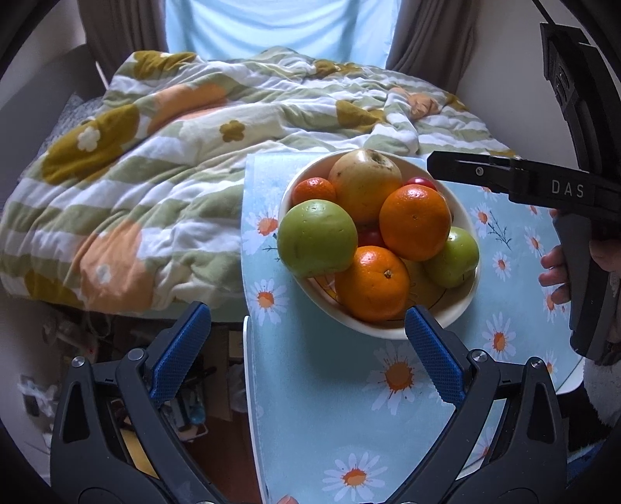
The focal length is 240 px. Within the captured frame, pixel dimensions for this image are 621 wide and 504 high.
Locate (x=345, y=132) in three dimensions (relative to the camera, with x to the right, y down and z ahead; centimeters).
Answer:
(10.5, -29.7, 62.5)

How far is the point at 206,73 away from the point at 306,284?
2.410ft

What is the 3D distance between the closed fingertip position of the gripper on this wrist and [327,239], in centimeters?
3.6

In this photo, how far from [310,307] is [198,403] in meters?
0.603

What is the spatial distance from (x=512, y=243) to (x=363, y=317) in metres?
0.275

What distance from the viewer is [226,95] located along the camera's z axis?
630 mm

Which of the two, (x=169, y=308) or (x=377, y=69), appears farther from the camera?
(x=377, y=69)

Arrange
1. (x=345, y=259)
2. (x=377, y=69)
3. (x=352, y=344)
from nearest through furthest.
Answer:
1. (x=345, y=259)
2. (x=352, y=344)
3. (x=377, y=69)

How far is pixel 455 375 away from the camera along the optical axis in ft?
0.200

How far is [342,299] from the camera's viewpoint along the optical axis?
16.3 centimetres

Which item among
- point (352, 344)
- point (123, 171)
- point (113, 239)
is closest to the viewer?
point (352, 344)

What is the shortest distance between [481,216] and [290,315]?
0.931ft

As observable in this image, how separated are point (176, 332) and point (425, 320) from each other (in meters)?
0.105

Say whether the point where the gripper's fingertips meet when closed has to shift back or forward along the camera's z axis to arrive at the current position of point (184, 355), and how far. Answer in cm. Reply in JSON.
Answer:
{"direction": "back", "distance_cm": 5.1}

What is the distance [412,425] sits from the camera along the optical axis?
14.0 centimetres

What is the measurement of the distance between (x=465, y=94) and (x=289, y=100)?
3.691 feet

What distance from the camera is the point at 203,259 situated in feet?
1.259

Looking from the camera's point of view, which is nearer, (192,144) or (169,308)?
(169,308)

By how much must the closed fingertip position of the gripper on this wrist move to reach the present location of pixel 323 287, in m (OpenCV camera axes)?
(0.012, 0.005, 0.058)

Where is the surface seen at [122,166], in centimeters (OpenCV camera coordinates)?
(-46.1, -17.7, 44.1)

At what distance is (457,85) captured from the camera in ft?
3.384

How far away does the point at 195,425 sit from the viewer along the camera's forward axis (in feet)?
1.526

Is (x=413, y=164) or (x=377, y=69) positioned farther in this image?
(x=377, y=69)

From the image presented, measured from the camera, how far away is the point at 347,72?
2.803 feet

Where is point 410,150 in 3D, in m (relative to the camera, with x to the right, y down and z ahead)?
(0.253, -0.218, 0.529)

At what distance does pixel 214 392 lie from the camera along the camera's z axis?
1.786 ft

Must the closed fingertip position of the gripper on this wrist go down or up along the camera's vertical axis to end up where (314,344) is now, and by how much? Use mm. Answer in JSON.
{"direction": "down", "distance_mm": 49}
